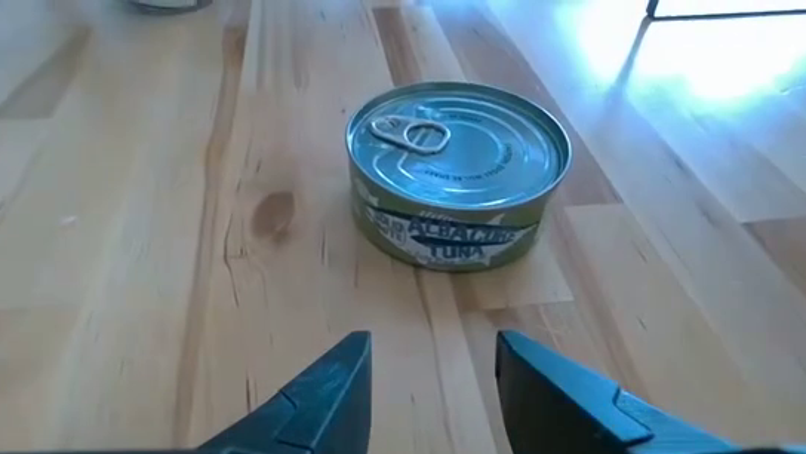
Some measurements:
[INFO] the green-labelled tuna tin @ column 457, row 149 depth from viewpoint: 0.187 m.
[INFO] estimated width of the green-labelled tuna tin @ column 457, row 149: 0.077 m.
